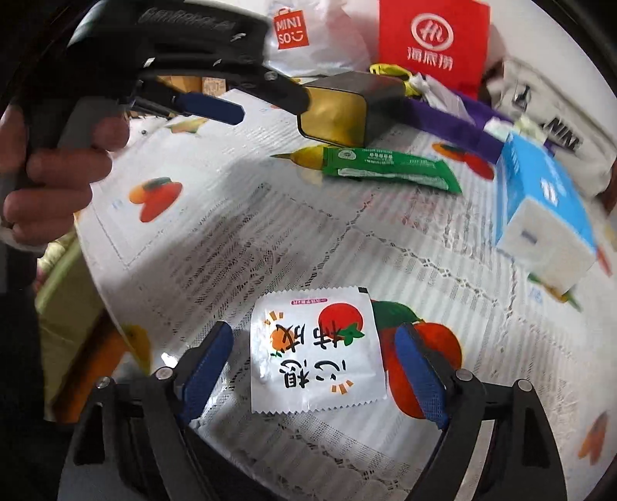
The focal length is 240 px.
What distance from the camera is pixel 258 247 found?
5.83 inches

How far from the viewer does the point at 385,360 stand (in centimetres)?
10.7

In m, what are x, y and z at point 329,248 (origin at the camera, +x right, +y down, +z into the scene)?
(0.010, -0.008, 0.146)

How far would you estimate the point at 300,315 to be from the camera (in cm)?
12.0

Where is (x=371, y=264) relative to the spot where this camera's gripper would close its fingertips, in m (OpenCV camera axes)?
(0.033, -0.035, 0.009)

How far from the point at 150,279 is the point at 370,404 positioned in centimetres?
15.5

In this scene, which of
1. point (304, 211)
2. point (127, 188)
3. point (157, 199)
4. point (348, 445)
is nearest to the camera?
point (348, 445)

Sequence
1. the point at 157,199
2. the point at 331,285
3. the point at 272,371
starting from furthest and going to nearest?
the point at 157,199
the point at 331,285
the point at 272,371

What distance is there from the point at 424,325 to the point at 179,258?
0.160m

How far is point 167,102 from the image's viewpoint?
11.8 cm

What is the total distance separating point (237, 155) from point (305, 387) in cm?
21.7

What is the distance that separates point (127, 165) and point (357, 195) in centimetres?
31.9

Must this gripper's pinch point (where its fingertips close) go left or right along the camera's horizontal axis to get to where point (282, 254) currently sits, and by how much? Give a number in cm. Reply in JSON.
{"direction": "left", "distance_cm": 2.0}

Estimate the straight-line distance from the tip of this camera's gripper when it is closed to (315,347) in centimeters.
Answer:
1.9

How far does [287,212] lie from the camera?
16.4 cm

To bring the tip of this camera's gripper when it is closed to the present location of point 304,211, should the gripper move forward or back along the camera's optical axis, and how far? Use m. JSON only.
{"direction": "forward", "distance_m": 0.035}

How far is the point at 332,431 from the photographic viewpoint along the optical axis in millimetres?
88

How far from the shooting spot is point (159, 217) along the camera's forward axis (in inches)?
6.73

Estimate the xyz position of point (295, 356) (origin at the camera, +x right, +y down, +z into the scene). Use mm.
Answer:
(-9, 46, 109)

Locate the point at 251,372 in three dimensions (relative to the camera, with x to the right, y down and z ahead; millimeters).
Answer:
(-30, 54, 104)

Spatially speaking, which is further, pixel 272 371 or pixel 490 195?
pixel 490 195

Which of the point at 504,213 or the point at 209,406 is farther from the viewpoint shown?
the point at 504,213

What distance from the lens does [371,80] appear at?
0.643 feet

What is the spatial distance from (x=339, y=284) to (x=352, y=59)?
0.499 meters

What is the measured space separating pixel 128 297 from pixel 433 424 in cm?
20.0

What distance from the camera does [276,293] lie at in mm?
128

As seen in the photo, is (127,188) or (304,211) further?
(127,188)
